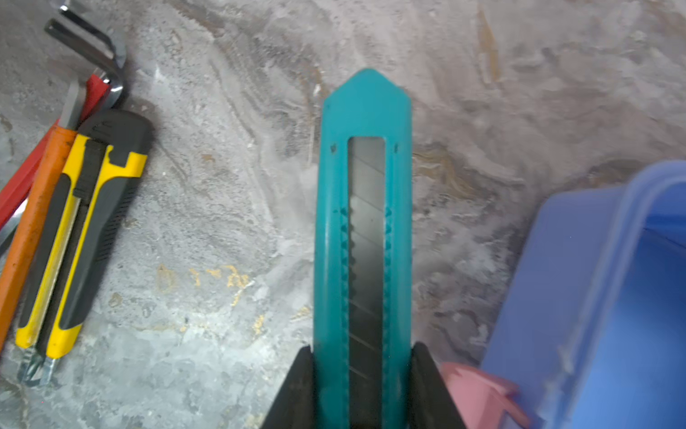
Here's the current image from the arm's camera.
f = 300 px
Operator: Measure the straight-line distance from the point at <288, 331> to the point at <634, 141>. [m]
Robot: 0.249 m
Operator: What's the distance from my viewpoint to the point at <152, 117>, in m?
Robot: 0.197 m
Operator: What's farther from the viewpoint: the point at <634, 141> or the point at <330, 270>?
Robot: The point at <634, 141>
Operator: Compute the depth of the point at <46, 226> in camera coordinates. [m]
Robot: 0.187 m
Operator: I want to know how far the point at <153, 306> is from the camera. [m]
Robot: 0.200 m
